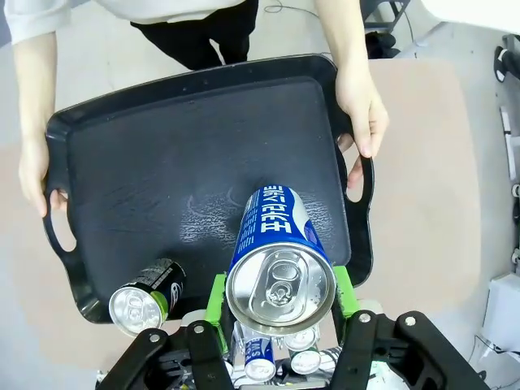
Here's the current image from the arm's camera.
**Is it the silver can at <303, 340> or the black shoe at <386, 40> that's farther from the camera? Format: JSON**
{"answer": "black shoe"}

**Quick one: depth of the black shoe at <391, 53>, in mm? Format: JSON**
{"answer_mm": 1313}

